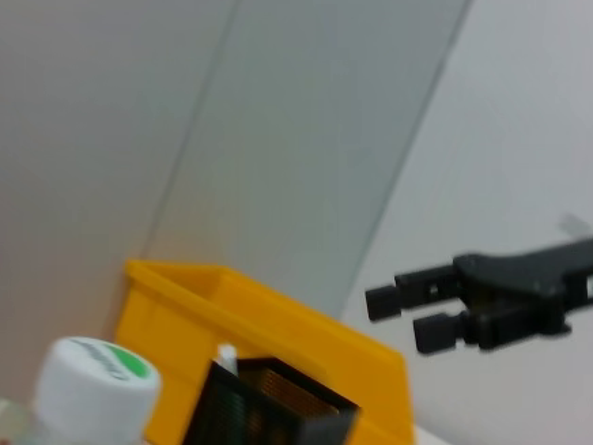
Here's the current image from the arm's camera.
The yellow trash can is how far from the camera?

59.9 cm

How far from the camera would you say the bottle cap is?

21.0 cm

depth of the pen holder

46.4 cm

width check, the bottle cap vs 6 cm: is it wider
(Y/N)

N

